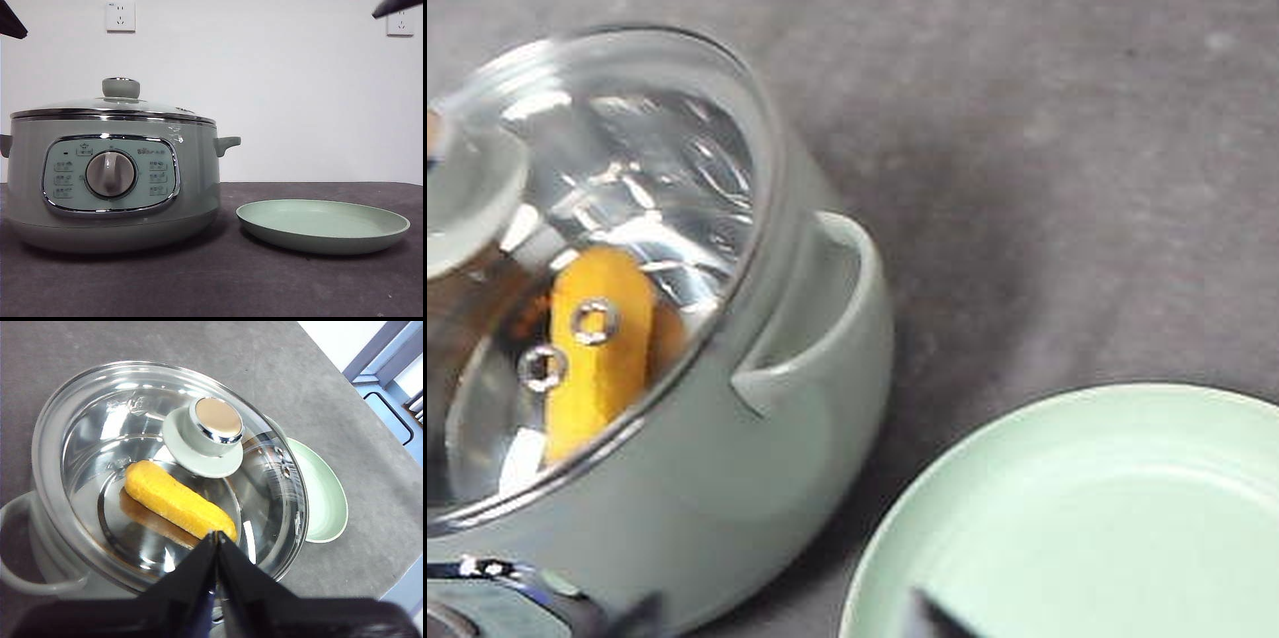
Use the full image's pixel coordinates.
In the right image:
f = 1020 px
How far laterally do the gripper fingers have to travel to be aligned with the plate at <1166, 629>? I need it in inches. 5.2 in right to line up with the plate at <1166, 629>.
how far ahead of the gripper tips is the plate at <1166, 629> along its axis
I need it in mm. About 191 mm, forward only.
